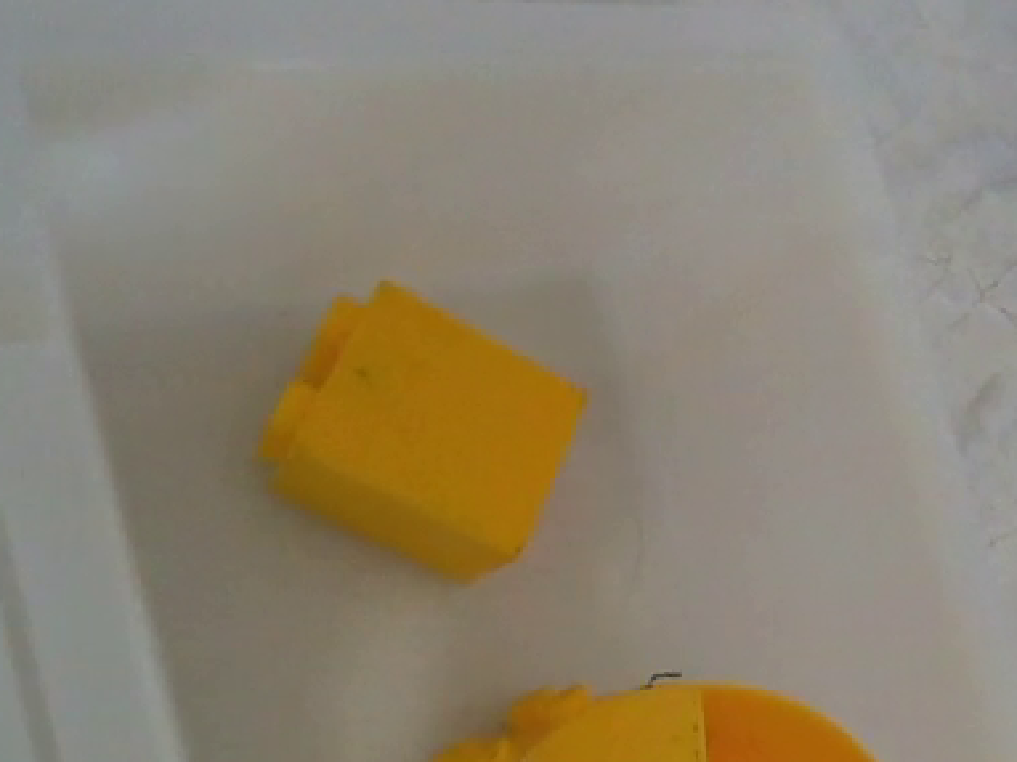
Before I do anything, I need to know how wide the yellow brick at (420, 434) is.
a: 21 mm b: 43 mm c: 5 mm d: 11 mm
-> b: 43 mm
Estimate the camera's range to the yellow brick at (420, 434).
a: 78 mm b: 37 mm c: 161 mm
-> c: 161 mm
